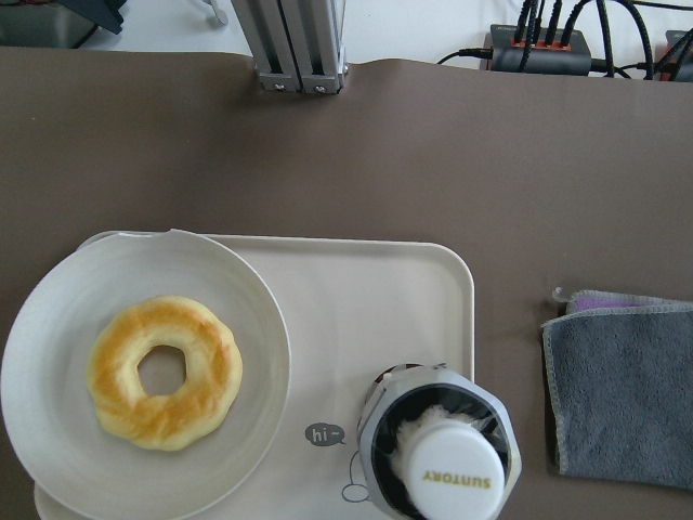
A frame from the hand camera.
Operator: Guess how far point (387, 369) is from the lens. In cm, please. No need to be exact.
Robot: Roughly 37 centimeters.
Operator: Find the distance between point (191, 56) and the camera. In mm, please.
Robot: Roughly 424 millimeters.
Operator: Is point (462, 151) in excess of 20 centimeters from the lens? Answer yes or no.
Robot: Yes.
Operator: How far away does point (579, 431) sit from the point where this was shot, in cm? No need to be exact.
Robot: Roughly 34 centimeters.
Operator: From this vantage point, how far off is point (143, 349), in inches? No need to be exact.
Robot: Roughly 14 inches.
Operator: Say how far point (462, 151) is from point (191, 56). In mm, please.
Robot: Roughly 241 millimeters.
